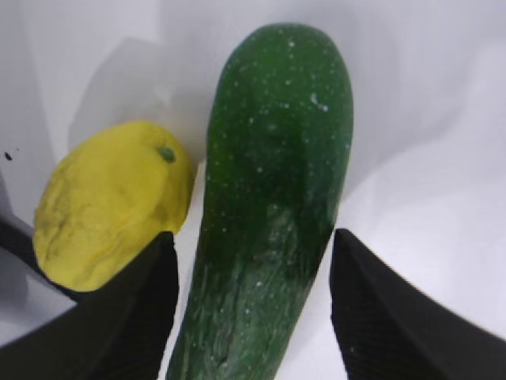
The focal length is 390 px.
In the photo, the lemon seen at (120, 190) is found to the left of the gripper.
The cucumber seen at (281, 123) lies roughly 4.5cm from the fingertips.
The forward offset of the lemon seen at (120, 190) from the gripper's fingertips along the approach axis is 0.7cm.
